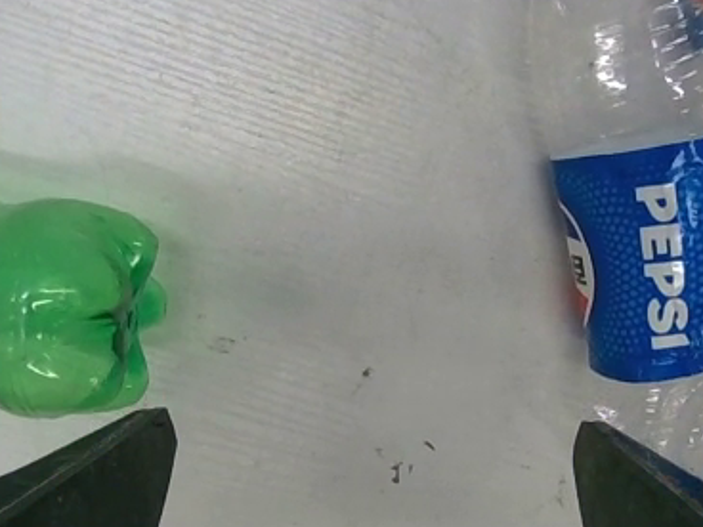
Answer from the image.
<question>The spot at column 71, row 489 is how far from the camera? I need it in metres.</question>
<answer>Approx. 0.106 m</answer>
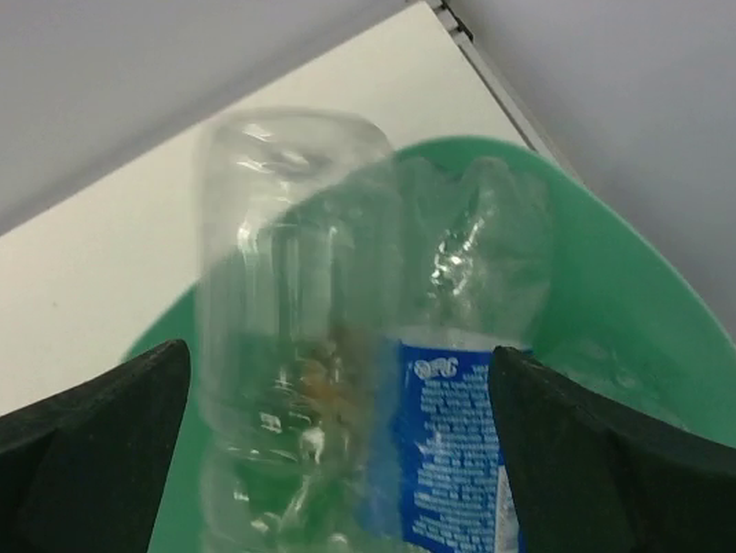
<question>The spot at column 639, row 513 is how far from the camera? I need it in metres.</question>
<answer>Approx. 0.074 m</answer>
